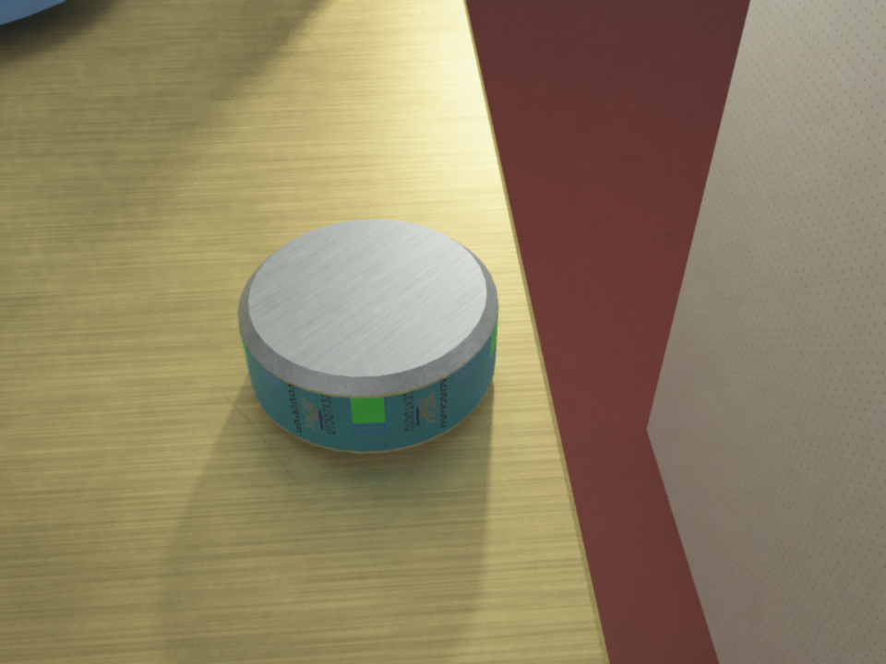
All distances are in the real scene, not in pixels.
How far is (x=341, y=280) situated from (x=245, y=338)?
3.7 cm

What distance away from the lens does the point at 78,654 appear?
0.236 metres

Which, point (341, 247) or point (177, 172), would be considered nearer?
point (341, 247)

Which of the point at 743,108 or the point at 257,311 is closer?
the point at 257,311

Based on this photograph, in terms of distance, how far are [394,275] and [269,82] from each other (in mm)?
212

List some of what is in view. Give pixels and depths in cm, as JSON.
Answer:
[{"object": "can", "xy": [370, 335], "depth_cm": 27.3}]

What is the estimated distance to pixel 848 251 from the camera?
28.56 inches

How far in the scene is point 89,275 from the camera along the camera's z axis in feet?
1.142

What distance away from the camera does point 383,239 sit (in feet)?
1.008

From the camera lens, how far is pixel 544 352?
147.4 centimetres

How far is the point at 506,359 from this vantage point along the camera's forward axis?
0.314 m

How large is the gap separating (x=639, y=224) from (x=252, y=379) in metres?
1.522

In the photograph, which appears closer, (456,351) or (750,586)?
(456,351)

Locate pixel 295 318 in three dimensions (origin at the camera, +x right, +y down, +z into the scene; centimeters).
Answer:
(-4.6, -0.4, 27.8)

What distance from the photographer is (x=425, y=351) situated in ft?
0.878

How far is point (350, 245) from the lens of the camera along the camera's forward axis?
12.00 inches

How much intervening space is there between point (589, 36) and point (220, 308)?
216.7 centimetres

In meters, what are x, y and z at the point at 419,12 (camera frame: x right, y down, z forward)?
(-0.014, -0.187, 0.519)
